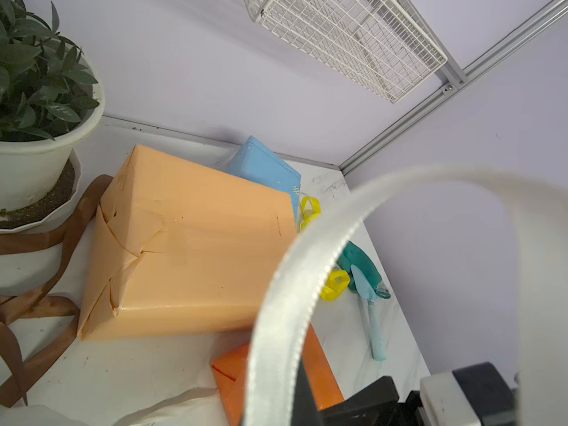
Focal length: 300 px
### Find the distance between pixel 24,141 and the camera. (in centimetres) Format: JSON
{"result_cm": 24.3}

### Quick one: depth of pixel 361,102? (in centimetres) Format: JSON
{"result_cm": 71.1}

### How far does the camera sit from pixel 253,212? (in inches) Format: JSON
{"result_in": 15.6}

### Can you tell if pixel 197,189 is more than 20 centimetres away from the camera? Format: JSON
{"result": true}

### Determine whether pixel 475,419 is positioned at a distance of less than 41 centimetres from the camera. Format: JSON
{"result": true}

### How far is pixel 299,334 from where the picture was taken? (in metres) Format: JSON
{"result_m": 0.091}

